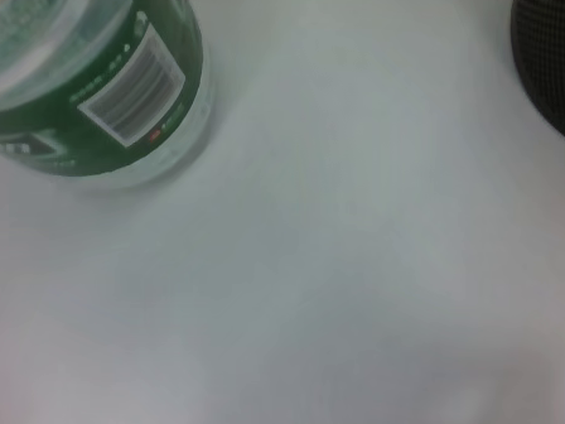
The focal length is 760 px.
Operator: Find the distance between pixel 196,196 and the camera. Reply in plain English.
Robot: From the viewpoint of this photo, pixel 196,196 is 21.0 cm away.
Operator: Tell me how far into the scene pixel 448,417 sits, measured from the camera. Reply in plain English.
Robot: Relative to the camera, pixel 448,417 sits at a depth of 19.5 cm.
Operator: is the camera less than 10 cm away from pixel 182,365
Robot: No
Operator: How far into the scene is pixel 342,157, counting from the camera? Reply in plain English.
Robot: Along the camera's viewing axis, pixel 342,157 is 20.9 cm out.
